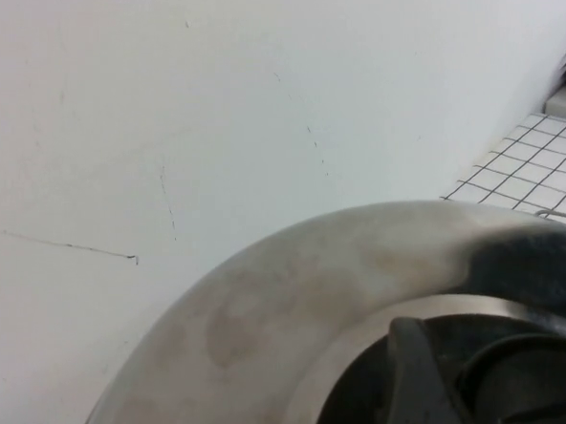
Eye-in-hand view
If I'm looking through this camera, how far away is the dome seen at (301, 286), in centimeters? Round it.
19
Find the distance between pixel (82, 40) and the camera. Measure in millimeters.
340
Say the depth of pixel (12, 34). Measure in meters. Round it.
0.31
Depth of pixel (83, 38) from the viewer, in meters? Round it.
0.34
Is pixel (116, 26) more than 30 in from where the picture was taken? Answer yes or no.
No.
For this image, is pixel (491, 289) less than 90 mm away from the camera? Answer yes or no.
No.
